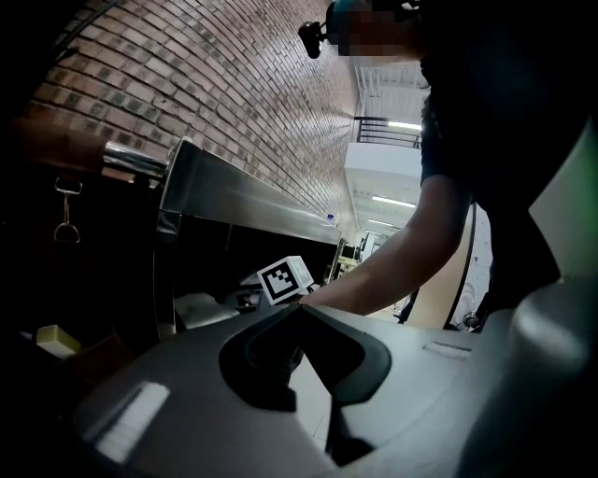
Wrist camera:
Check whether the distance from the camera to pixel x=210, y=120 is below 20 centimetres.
no
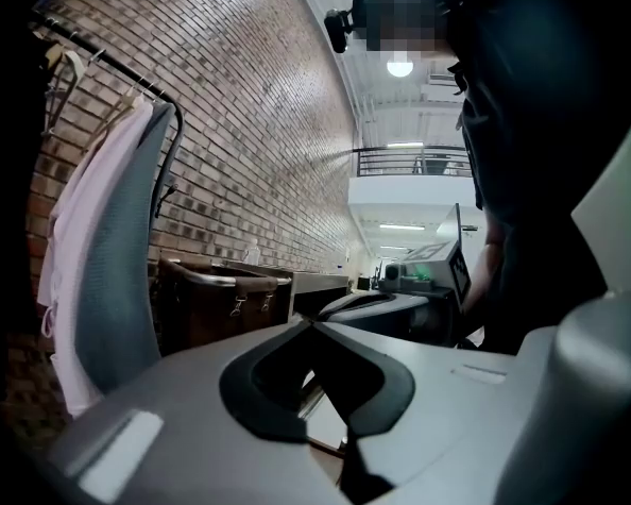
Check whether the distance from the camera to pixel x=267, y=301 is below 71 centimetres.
yes
